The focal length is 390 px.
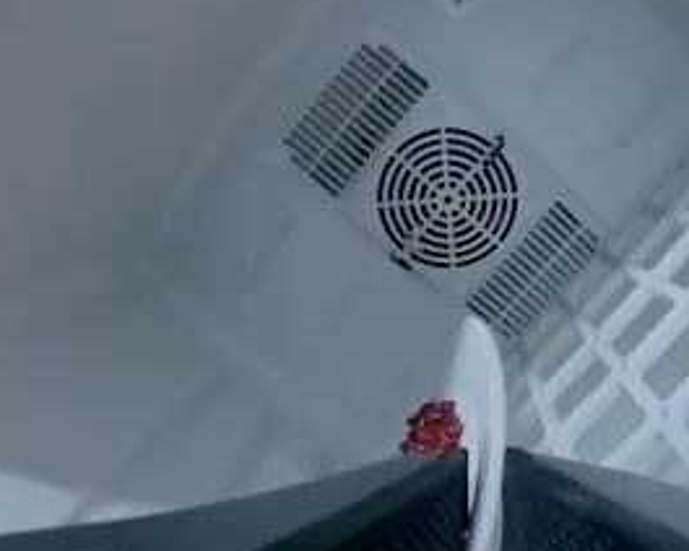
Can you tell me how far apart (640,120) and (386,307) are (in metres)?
0.19

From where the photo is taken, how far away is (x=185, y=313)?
277 mm

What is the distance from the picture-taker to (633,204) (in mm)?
187

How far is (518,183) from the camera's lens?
204mm

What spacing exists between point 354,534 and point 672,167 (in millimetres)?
244

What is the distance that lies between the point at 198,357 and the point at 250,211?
9.7cm

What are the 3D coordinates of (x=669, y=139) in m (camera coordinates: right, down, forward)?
(0.185, -0.083, 0.169)

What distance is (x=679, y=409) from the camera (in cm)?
7.6

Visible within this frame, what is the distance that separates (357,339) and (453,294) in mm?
67

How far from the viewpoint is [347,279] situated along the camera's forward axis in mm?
246

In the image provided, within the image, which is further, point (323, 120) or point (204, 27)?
point (323, 120)

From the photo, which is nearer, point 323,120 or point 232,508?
point 232,508

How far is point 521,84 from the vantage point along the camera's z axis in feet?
0.63

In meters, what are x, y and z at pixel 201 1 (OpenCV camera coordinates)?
(-0.068, -0.113, 0.154)

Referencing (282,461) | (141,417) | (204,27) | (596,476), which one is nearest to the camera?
(596,476)

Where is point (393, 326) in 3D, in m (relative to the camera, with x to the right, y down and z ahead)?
(0.030, 0.032, 0.245)

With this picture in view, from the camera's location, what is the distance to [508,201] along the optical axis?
207 mm

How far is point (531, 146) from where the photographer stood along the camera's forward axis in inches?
7.77

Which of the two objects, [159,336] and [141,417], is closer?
[141,417]

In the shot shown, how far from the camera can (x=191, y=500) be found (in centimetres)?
18.2

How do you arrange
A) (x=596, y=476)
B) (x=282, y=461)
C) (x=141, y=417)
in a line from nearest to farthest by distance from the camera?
(x=596, y=476), (x=141, y=417), (x=282, y=461)

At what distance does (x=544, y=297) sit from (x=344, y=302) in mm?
124

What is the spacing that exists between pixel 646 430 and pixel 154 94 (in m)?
0.24
